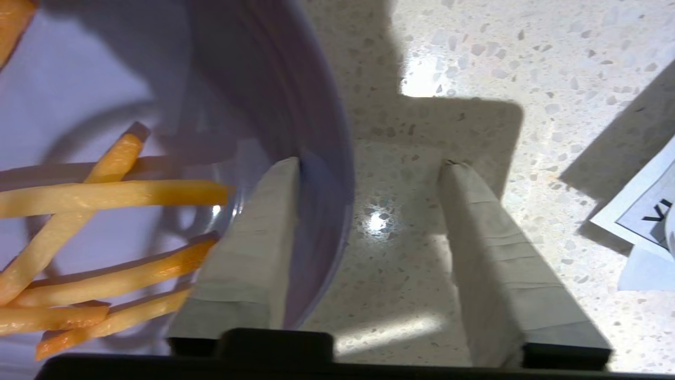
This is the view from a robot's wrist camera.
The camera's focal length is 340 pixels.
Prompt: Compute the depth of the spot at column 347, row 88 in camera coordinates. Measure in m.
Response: The camera is 0.122 metres from the spot at column 347, row 88.

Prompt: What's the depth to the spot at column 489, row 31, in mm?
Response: Around 112 millimetres.

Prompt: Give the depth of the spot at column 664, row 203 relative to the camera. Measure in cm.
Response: Somewhere near 11.1 centimetres.

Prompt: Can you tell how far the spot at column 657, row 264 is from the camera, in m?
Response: Roughly 0.123 metres.

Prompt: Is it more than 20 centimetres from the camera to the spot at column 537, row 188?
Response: no

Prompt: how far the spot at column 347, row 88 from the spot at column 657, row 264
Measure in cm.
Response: Roughly 13.2 centimetres in a straight line.

